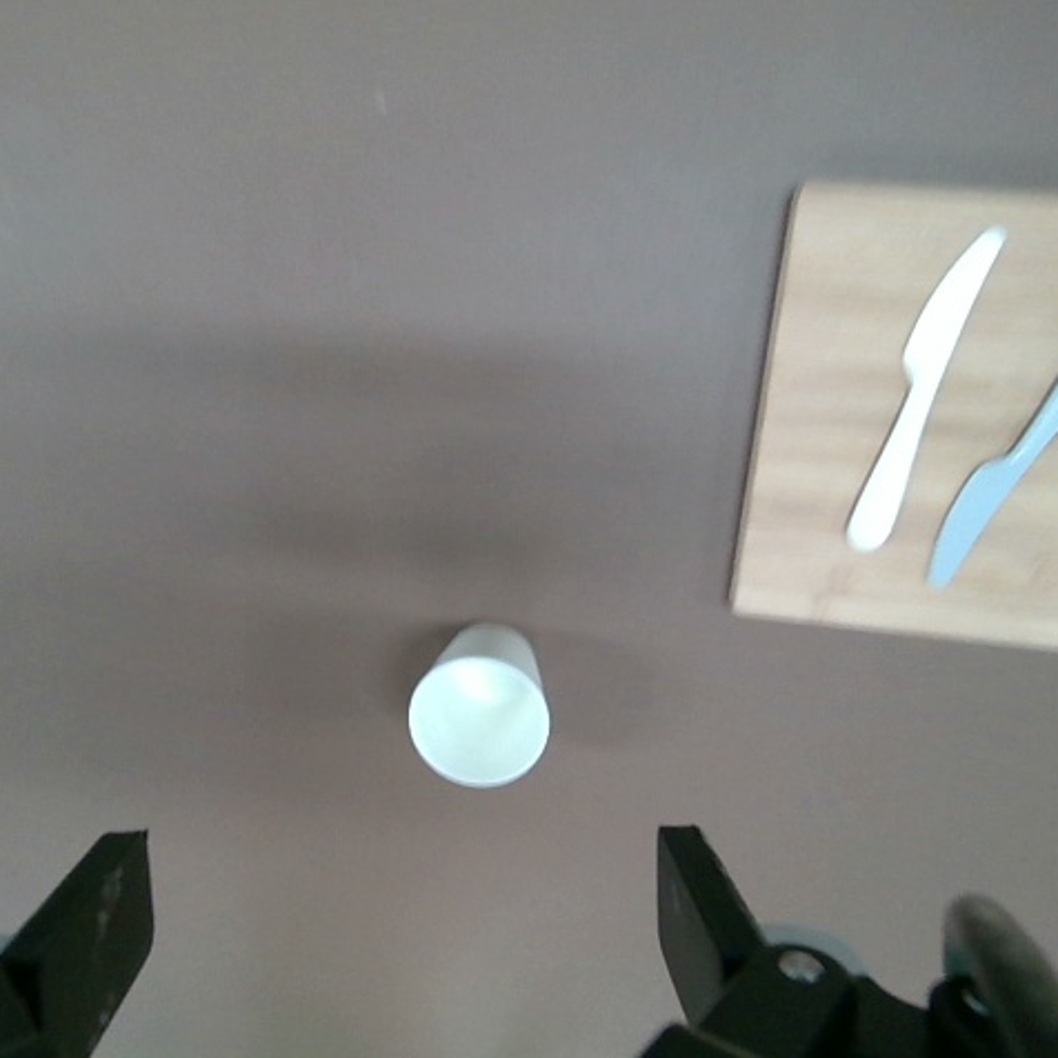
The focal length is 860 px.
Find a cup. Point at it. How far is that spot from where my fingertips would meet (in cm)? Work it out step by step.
Where the fingertips would meet: at (404, 841), depth ≈ 16.4 cm
Cup: at (478, 703), depth ≈ 47.6 cm
Forward = object depth − fingertip depth = 47.6 − 16.4 = 31.2 cm
Right of the fingertips ≈ 2.1 cm
Down from the fingertips ≈ 3.7 cm
Total distance = √(forward² + right² + down²) = √(31.2² + 2.1² + 3.7²) = 31.5 cm
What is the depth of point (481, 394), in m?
0.51
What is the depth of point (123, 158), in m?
0.50
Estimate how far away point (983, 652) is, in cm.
50.7
